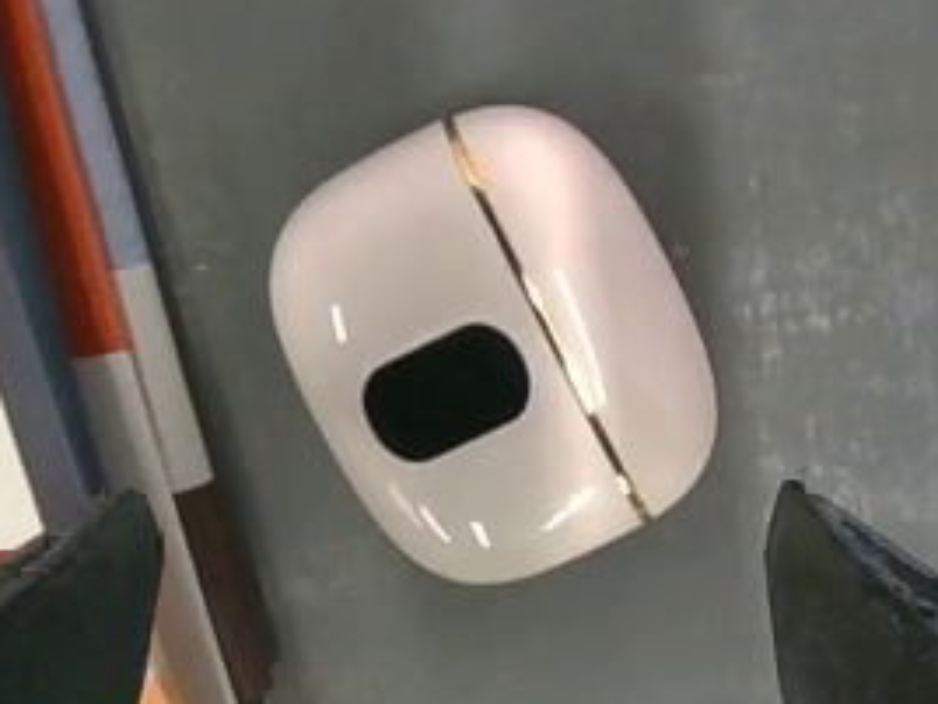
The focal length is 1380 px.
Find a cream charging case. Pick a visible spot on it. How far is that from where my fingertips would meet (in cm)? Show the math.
Where the fingertips would meet: pixel (462, 523), depth: about 14.9 cm
Cream charging case: pixel (491, 344), depth: about 15.3 cm
Ahead = object depth - fingertip depth = 15.3 - 14.9 = 0.4 cm
Right of the fingertips: about 0.3 cm
Down from the fingertips: about -1.9 cm
Distance = sqrt(ahead^2 + right^2 + down^2) = sqrt(0.4^2 + 0.3^2 + (-1.9)^2) = 2.0 cm
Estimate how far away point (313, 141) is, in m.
0.171
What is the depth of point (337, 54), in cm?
16.9
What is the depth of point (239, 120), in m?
0.171
